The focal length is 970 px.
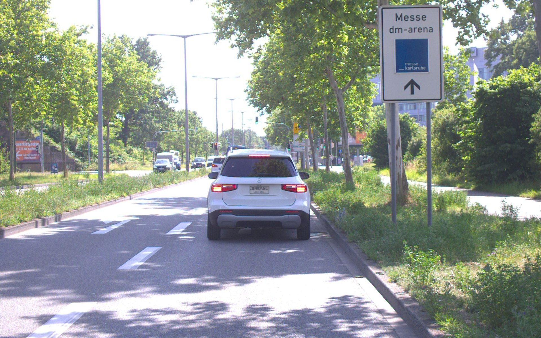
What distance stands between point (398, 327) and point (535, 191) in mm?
28803

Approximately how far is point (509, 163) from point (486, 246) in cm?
2735

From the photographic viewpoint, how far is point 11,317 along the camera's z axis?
29.7ft

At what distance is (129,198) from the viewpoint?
3152 centimetres

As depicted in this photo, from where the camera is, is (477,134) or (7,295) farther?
(477,134)

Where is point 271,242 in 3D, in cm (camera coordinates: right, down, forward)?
(6, 132, 1667)

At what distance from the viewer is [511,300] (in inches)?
294

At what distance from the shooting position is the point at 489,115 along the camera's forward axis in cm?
3967

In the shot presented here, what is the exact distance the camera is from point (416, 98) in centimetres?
1705

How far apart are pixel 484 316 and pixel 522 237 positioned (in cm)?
747

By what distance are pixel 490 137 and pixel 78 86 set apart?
25562mm

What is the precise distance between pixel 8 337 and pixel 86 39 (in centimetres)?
5040

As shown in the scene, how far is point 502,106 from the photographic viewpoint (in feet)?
129

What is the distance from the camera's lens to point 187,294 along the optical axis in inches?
415

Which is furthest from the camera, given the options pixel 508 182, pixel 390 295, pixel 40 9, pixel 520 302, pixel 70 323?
pixel 40 9

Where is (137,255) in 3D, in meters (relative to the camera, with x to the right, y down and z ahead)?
(-2.00, 1.37, 14.76)

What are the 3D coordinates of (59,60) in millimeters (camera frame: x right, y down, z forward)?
(-11694, -5855, 53940)

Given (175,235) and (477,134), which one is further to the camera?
(477,134)

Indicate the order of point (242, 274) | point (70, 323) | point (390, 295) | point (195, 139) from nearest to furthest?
point (70, 323) → point (390, 295) → point (242, 274) → point (195, 139)

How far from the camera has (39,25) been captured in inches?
2111

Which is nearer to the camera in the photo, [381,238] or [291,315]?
[291,315]

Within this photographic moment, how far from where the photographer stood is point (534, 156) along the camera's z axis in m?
39.3

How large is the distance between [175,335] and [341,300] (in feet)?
8.12
